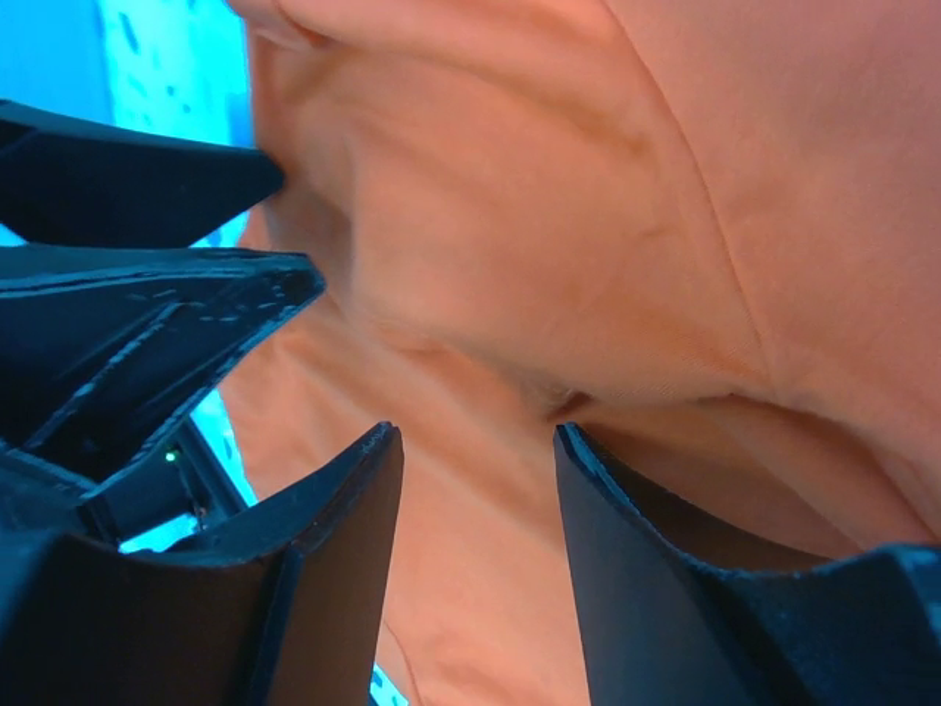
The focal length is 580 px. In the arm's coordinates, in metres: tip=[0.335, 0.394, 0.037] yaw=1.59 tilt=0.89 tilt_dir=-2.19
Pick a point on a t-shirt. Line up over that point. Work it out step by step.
T-shirt: pixel (644, 221)
Where the gripper would land: (529, 405)
Error right in the image ≈ 0.031 m
Error up in the image ≈ 0.055 m
Image right, in the arm's axes = (cos(yaw), sin(yaw)) = (cos(1.59), sin(1.59)) = (-0.019, 1.000)
Image up, in the arm's axes = (-sin(yaw), cos(yaw)) = (-1.000, -0.019)
Move = error right · image right + error up · image up = 0.031 · (-0.019, 1.000) + 0.055 · (-1.000, -0.019) = (-0.056, 0.030) m
Target = tip + move = (0.335, 0.394) + (-0.056, 0.030) = (0.279, 0.424) m
Distance to move = √((-0.056)² + 0.030²) = 0.064 m
Lined up to begin with (within 0.02 m)? 0.064 ≥ 0.02, so no
